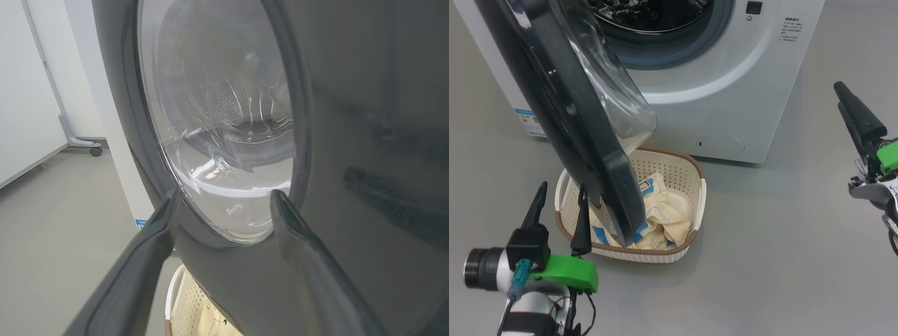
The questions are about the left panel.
which is deeper the point at (112, 199) or the point at (54, 176)
Answer in a sentence.
=> The point at (54, 176) is further.
What's the depth to the caster located at (96, 150) in centimetres? Tell me briefly.
=> Looks like 121.2 cm.
From where this photo was taken, how far away is the point at (23, 83) in centimetres? Tell me briefly.
=> Depth: 96.4 cm.
Not the pixel distance, the real one: how far is the point at (112, 199) from the caster located at (96, 150) in centimetres? Tell me briefly.
=> Somewhere around 46.3 cm.
